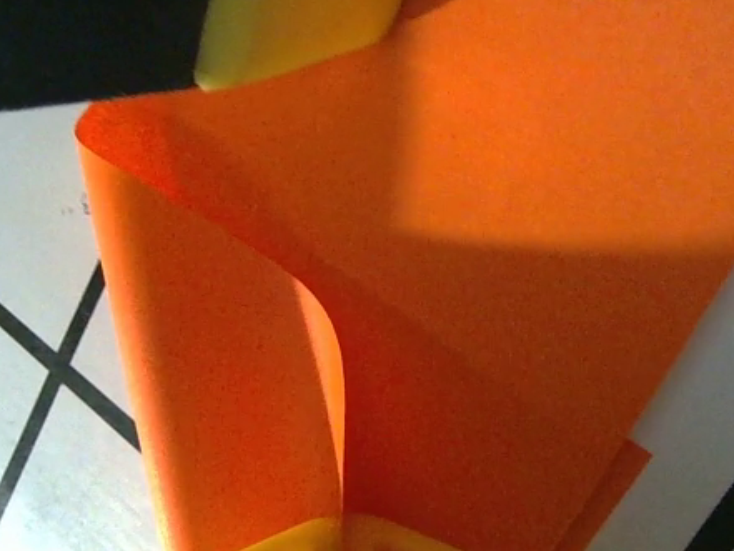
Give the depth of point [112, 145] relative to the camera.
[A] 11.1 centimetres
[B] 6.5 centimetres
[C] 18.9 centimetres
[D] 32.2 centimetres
A
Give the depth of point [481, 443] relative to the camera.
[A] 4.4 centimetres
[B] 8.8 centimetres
B
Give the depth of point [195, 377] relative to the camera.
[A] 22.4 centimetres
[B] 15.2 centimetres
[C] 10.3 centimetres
C
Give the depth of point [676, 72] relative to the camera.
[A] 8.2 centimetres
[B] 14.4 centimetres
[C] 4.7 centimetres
A
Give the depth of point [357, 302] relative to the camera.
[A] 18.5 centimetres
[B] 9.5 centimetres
B
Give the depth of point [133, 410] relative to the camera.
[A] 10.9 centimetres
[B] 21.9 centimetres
A
